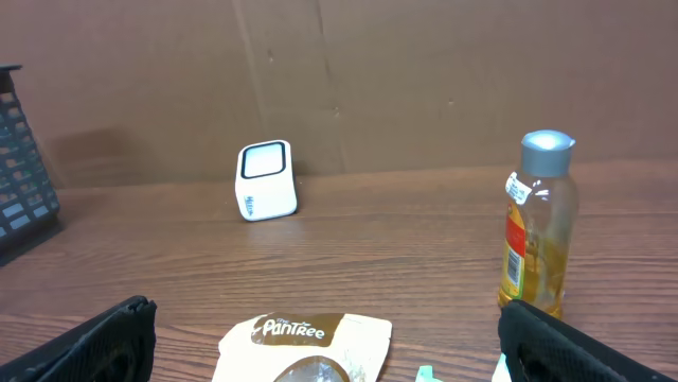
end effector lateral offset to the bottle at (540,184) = Right: 14.3 cm.
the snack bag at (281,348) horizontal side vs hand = Left.
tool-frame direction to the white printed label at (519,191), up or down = Down.
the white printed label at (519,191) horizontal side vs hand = Right.
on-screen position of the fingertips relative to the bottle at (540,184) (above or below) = Below.
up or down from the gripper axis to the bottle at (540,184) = Down.
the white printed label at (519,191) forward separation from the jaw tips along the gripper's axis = 15.6 cm.
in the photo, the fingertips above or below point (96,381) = Above.
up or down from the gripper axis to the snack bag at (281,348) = Down.
